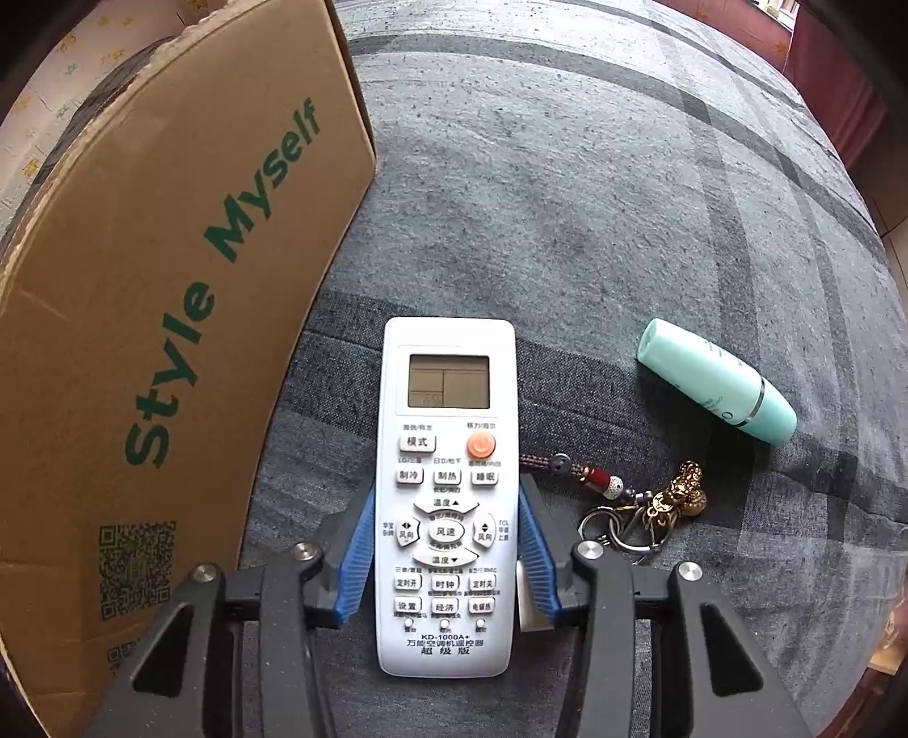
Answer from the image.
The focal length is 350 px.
1. which way does the mint-green tube need to move to get to the white remote control? left or right?
left
2. I need to know whether the white remote control is too wide for fingers that open to 7 cm. Is it? True or false?
false
